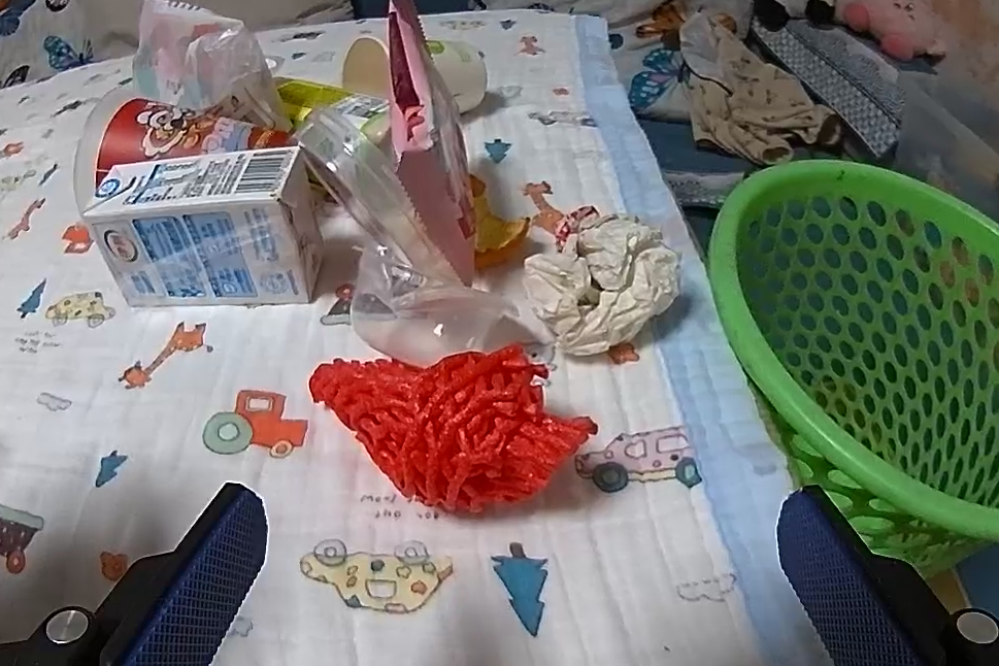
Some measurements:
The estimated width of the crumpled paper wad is 6.0 cm.
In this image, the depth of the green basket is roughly 41.0 cm.
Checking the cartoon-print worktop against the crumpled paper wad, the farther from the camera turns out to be the crumpled paper wad.
